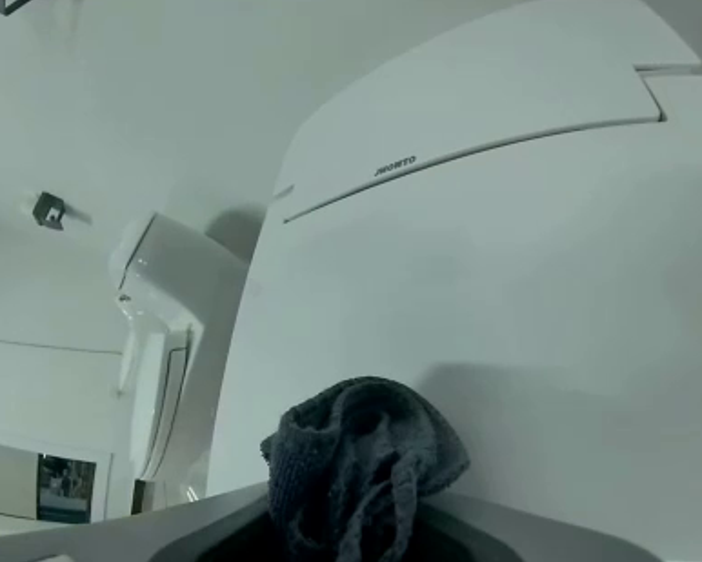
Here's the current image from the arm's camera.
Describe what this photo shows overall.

The view is tilted and shows a large, smooth white surface with a long seam and small dark lettering beside it. A bunched dark blue-grey cloth is at the bottom, in front of the camera. On the left are a pale wall, a glossy white fixture and a small dark square fitting.

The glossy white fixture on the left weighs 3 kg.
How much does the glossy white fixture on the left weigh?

3 kg

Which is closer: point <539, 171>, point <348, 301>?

Closer: point <539, 171>

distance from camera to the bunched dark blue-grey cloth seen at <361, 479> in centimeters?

Roughly 6.7cm from the viewpoint.

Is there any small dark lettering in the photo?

Yes, there is small dark lettering next to the long seam.

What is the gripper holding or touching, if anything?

It appears to be holding a bunched dark blue-grey cloth.

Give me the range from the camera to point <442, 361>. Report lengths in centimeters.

Somewhere near 12.0cm.

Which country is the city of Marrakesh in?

Morocco

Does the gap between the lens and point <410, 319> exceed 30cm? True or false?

false

